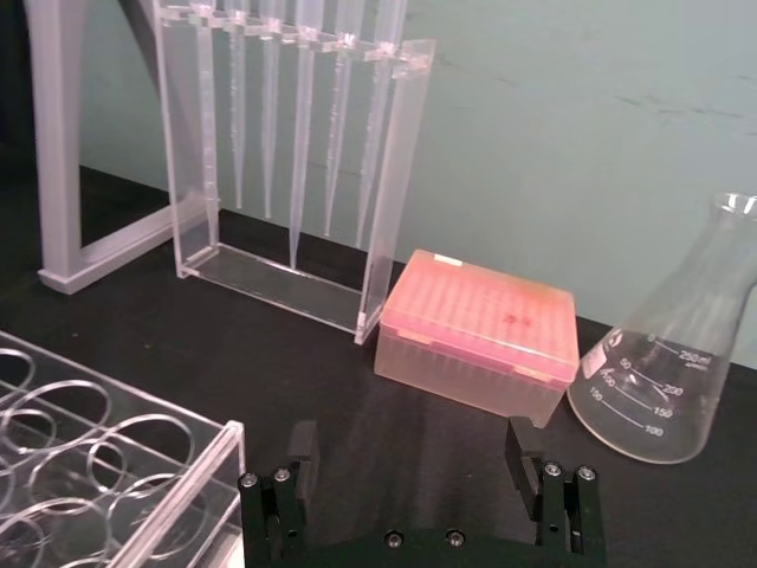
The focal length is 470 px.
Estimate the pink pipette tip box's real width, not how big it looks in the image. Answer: 0.116 meters
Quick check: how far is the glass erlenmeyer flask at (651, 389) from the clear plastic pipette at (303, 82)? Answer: 0.267 meters
